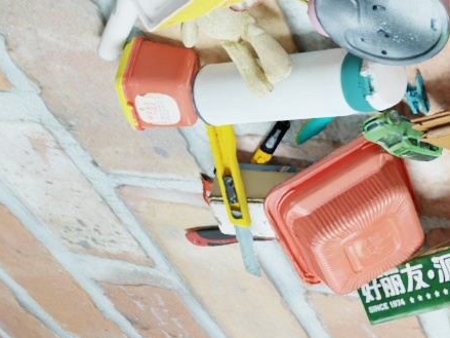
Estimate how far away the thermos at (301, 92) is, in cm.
93.2
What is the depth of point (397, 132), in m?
0.93
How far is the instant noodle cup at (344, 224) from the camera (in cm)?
101.9
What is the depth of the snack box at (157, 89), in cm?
101.3
